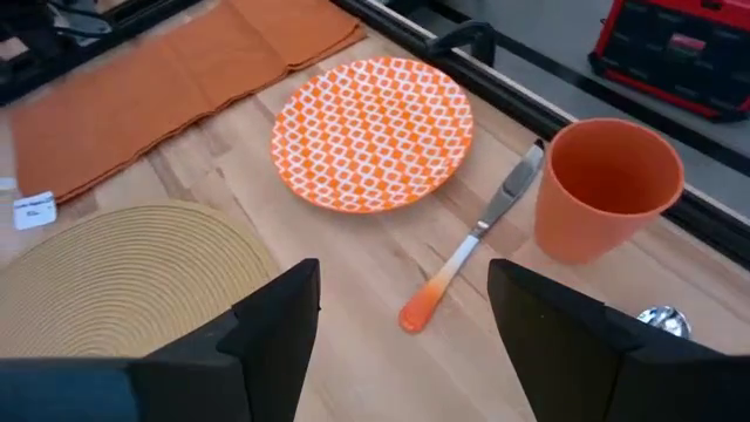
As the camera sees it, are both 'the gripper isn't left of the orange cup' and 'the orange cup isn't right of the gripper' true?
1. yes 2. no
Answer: 2.
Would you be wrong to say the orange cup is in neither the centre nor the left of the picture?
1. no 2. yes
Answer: 1.
